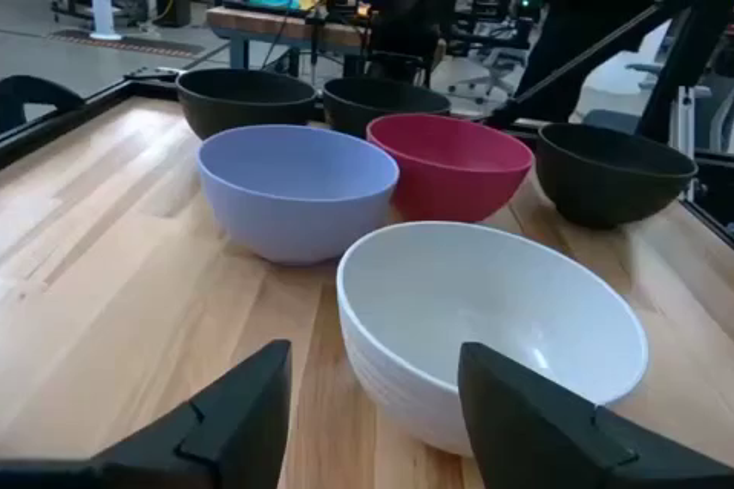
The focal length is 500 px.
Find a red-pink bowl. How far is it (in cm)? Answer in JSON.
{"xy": [466, 184], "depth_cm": 40.2}
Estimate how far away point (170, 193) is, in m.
0.46
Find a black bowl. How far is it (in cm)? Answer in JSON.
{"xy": [235, 89], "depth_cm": 60.2}
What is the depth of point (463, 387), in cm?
10.3
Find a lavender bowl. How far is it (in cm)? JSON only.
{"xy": [299, 183], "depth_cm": 44.1}
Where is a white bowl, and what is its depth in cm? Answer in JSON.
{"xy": [446, 284], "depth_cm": 31.8}
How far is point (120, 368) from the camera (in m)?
0.28
